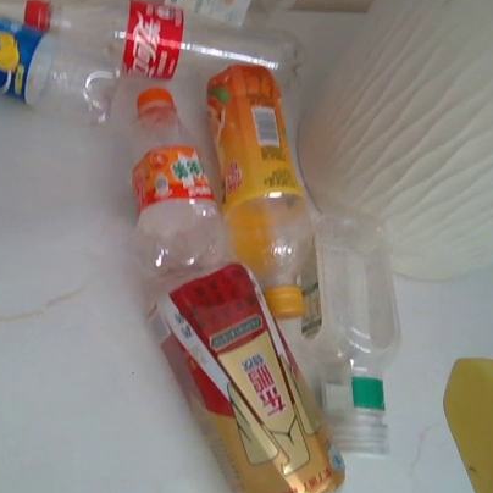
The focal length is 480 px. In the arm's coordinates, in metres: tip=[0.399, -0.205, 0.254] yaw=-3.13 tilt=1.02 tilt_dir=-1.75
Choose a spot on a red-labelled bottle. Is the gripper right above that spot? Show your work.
Red-labelled bottle: pixel (253, 389)
Spot straight below the gripper: (92, 458)
Offset right in the picture ≈ 0.079 m
Offset up in the picture ≈ 0.032 m
Picture right, in the arm's axes = (cos(yaw), sin(yaw)) = (cos(-3.13), sin(-3.13)) = (-1.000, -0.012)
Picture up, in the arm's axes = (-sin(yaw), cos(yaw)) = (0.012, -1.000)
Move = offset right × picture right + offset up × picture up = 0.079 × (-1.000, -0.012) + 0.032 × (0.012, -1.000) = (-0.079, -0.033) m
Goal = tip + move = (0.399, -0.205) + (-0.079, -0.033) = (0.320, -0.238) m
Distance to move = √((-0.079)² + (-0.033)²) = 0.086 m
Lined up (within 0.02 m)? 0.086 ≥ 0.02, so no
